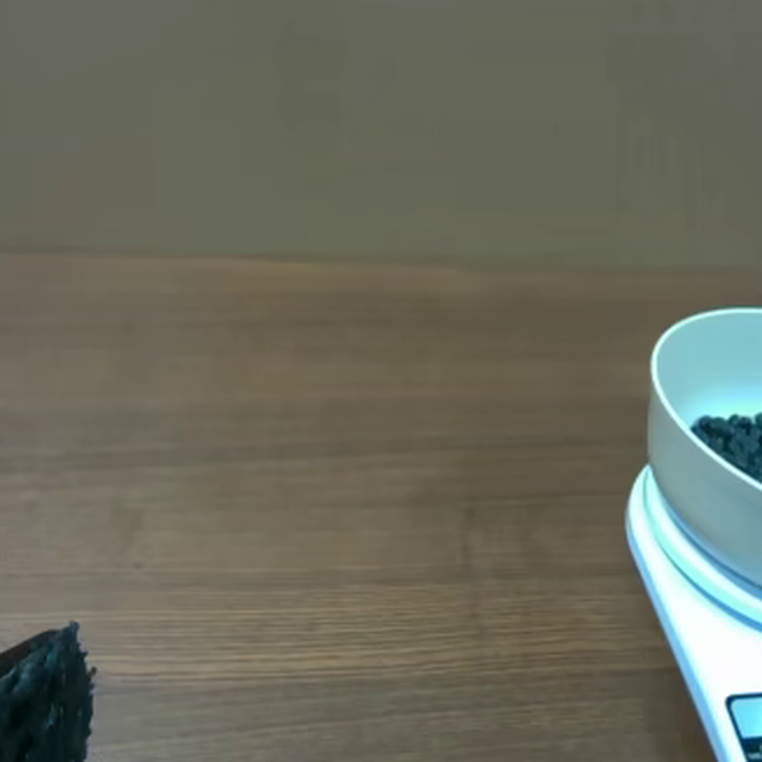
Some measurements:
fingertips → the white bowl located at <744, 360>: 34.8 centimetres
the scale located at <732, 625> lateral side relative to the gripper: Right
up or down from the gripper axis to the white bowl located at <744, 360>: Down
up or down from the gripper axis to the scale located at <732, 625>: Down
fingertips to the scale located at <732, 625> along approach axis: 17.9 centimetres
